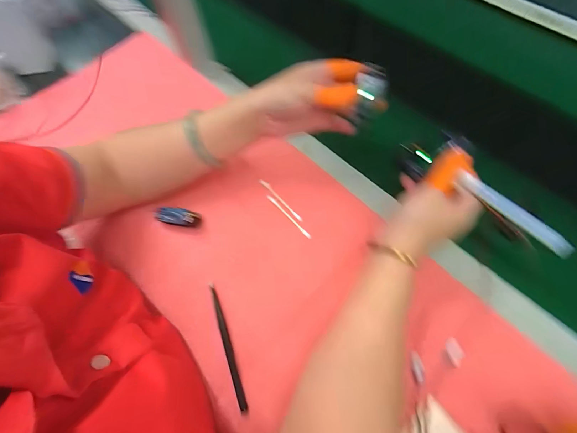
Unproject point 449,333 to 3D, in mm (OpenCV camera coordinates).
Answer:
(160, 116, 280)

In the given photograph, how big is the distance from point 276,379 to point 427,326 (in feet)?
0.533

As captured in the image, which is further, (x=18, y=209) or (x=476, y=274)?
(x=476, y=274)

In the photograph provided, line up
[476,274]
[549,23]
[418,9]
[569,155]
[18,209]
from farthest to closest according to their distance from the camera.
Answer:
1. [418,9]
2. [549,23]
3. [569,155]
4. [476,274]
5. [18,209]

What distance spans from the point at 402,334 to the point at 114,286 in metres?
0.271

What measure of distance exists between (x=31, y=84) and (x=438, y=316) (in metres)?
0.704

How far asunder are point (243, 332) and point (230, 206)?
150 mm

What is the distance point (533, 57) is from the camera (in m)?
0.478

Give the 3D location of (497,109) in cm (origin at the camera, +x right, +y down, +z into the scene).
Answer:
(28.9, -14.8, 38.9)

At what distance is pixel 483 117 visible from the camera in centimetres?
39.8

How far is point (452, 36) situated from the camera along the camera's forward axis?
53.0 cm

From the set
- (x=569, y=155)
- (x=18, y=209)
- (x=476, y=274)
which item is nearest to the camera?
(x=18, y=209)

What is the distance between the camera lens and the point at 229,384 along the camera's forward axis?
0.925 feet

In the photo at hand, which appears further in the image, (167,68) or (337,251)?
(167,68)

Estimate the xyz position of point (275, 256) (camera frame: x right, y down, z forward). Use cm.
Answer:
(-1.6, 4.8, 33.7)

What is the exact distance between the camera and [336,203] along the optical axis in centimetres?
34.7

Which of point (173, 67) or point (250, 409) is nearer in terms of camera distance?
point (250, 409)

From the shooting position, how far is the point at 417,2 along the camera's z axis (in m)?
0.534

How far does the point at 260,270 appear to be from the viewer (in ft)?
1.091

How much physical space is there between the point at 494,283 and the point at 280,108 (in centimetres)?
29.8

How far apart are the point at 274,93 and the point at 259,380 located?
0.953 feet

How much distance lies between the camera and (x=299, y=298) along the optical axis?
0.313 meters

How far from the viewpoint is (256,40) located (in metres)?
0.653
